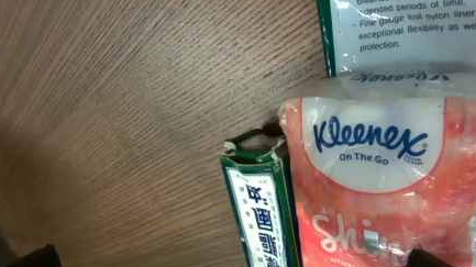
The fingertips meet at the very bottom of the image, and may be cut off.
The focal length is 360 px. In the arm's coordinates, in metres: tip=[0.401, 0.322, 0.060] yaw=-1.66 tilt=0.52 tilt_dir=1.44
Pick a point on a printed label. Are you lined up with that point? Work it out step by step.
Printed label: pixel (373, 141)
Where the gripper would land: (285, 198)
Gap right in the picture ≈ 0.026 m
Gap up in the picture ≈ 0.031 m
Picture right, in the arm's axes = (cos(yaw), sin(yaw)) = (cos(-1.66), sin(-1.66)) = (-0.089, -0.996)
Picture up, in the arm's axes = (-sin(yaw), cos(yaw)) = (0.996, -0.089)
Move = gap right × picture right + gap up × picture up = 0.026 × (-0.089, -0.996) + 0.031 × (0.996, -0.089) = (0.029, -0.029) m
New position = tip + move = (0.401, 0.322) + (0.029, -0.029) = (0.430, 0.293) m
Distance to move = √(0.029² + (-0.029)²) = 0.041 m
Lined up (within 0.02 m)? 0.041 ≥ 0.02, so no
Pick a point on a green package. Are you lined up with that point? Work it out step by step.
Green package: pixel (255, 156)
Where the gripper would land: (285, 198)
Gap right in the picture ≈ -0.013 m
Gap up in the picture ≈ 0.012 m
Picture right, in the arm's axes = (cos(yaw), sin(yaw)) = (cos(-1.66), sin(-1.66)) = (-0.089, -0.996)
Picture up, in the arm's axes = (-sin(yaw), cos(yaw)) = (0.996, -0.089)
Move = gap right × picture right + gap up × picture up = -0.013 × (-0.089, -0.996) + 0.012 × (0.996, -0.089) = (0.013, 0.012) m
New position = tip + move = (0.401, 0.322) + (0.013, 0.012) = (0.414, 0.334) m
Distance to move = √(0.013² + 0.012²) = 0.018 m
Lined up (within 0.02 m)? 0.018 < 0.02, so yes
